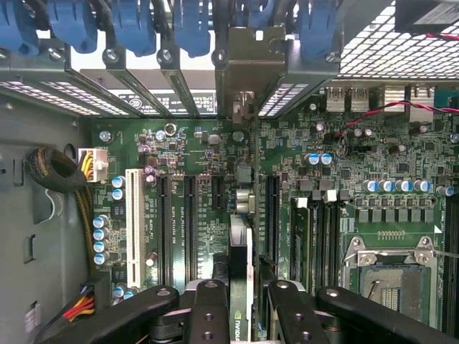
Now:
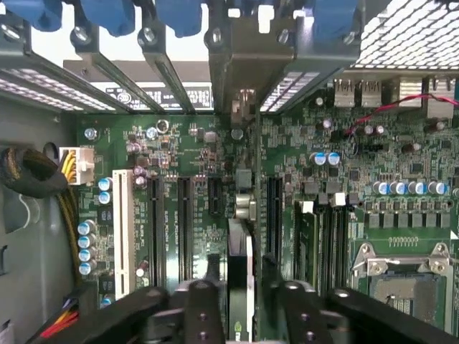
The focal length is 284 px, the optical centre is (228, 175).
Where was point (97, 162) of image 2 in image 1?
[111, 162]
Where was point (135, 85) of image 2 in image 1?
[148, 92]
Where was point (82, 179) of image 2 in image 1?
[98, 177]
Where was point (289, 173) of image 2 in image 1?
[285, 172]
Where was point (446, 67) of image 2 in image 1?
[425, 77]
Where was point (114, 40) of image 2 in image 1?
[138, 59]
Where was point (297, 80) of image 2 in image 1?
[289, 90]
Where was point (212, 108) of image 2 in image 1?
[215, 113]
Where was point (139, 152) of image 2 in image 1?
[149, 153]
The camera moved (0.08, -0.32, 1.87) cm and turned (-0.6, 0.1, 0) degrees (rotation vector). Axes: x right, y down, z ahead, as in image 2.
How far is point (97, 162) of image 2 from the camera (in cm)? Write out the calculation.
In image 1: (111, 162)
Lens distortion: small
Without the rotation = (111, 162) rotated by (0.6, -0.1, 0) degrees = (110, 159)
Disparity in x = 110 - 97 = 13 px
Pixels from centre = 110 - 228 = -118 px
Depth = (focal length × move right - pixels from centre × move ahead) / disparity = (284 × 0.08 - (-118) × 1.87) / 13 = (22.72 - (-220.66)) / 13 = 243.38 / 13 = 18.7 cm
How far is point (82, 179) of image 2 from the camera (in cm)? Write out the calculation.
In image 1: (98, 177)
Lens distortion: small
Without the rotation = (98, 177) rotated by (0.6, -0.1, 0) degrees = (97, 174)
Disparity in x = 97 - 82 = 15 px
Pixels from centre = 97 - 228 = -131 px
Depth = (focal length × move right - pixels from centre × move ahead) / disparity = (284 × 0.08 - (-131) × 1.87) / 15 = (22.72 - (-244.97)) / 15 = 267.69 / 15 = 17.8 cm
